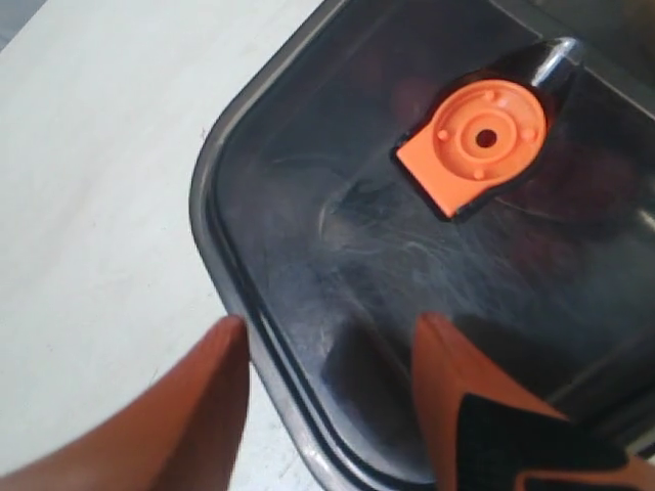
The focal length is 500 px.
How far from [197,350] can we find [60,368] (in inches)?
8.54

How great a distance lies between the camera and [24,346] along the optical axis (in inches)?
11.45

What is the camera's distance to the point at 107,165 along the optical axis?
0.29 m

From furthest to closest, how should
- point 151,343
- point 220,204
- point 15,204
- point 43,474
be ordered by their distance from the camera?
point 15,204 → point 151,343 → point 220,204 → point 43,474

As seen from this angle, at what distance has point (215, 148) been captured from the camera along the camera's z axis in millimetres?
180

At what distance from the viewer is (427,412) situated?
0.362 ft

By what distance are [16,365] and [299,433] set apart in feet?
0.76

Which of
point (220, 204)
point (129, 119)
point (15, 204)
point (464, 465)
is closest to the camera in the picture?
point (464, 465)

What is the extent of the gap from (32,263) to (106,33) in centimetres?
14.9

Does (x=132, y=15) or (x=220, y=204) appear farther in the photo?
(x=132, y=15)

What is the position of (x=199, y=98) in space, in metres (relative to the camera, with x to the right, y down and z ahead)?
(-0.067, -0.066, 0.268)

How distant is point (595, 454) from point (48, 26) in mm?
402

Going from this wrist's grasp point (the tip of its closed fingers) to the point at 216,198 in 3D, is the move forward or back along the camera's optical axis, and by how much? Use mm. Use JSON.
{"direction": "forward", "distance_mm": 53}

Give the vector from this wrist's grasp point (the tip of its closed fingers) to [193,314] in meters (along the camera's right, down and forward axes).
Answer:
(-0.064, 0.012, 0.119)

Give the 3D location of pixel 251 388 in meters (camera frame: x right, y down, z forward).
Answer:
(-0.032, 0.070, 0.215)

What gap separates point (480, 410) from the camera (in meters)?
0.08

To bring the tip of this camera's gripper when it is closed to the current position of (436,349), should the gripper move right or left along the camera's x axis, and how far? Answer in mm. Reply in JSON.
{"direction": "right", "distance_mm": 21}

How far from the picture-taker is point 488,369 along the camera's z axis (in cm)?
9.1

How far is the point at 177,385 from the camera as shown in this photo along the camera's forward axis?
86 mm

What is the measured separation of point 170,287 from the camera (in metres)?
0.25

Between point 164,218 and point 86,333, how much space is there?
7.6cm

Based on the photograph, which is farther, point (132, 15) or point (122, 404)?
point (132, 15)

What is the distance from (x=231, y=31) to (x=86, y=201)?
0.13 m

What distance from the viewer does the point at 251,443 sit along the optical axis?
0.21 metres

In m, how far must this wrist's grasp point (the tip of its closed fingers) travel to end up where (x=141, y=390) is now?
0.16

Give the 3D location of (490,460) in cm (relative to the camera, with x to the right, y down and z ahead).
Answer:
(2.4, 3.4, 7.3)
